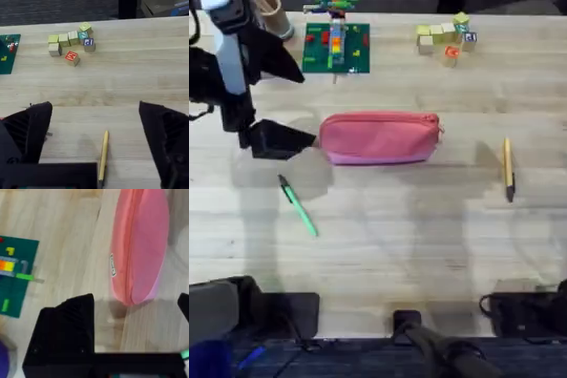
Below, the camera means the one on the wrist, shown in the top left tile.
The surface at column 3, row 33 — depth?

Looks like 67.3 cm.

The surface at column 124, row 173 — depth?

Looks like 44.0 cm.

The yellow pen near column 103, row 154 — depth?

Looks like 45.3 cm.

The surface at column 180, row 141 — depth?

Looks like 11.8 cm.

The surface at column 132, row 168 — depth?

Looks like 44.3 cm.

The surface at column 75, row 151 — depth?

Looks like 47.2 cm.

